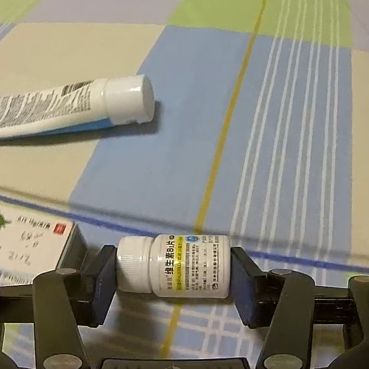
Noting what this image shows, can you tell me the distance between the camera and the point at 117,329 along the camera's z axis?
0.527 ft

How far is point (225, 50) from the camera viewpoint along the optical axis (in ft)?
0.86

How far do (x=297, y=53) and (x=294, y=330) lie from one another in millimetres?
231

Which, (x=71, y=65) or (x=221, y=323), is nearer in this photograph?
(x=221, y=323)

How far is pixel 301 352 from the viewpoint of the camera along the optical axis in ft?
0.21

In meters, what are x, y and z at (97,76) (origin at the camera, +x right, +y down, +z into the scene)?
(-0.062, -0.076, 0.254)

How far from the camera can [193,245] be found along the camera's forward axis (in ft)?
0.45

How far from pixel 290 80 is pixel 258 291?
178mm

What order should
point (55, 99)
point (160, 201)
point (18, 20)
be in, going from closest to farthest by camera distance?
point (160, 201) → point (55, 99) → point (18, 20)

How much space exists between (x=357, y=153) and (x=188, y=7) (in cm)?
19.0

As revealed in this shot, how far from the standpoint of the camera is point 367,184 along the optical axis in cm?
19.3

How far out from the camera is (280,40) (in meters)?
0.27

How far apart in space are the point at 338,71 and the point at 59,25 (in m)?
0.23

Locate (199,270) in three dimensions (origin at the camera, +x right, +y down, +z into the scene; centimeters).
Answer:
(0.5, 3.1, 13.4)

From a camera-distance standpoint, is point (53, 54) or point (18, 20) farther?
point (18, 20)

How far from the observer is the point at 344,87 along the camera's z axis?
0.23 m

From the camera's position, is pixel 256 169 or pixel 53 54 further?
pixel 53 54

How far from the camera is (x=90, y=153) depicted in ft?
0.71

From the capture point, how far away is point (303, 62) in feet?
0.82

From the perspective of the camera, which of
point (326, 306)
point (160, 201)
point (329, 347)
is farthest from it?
point (160, 201)

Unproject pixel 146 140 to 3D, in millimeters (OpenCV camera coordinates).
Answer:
(-22, -26, 219)

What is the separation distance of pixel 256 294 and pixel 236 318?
66 millimetres

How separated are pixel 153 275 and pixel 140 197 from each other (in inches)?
2.74
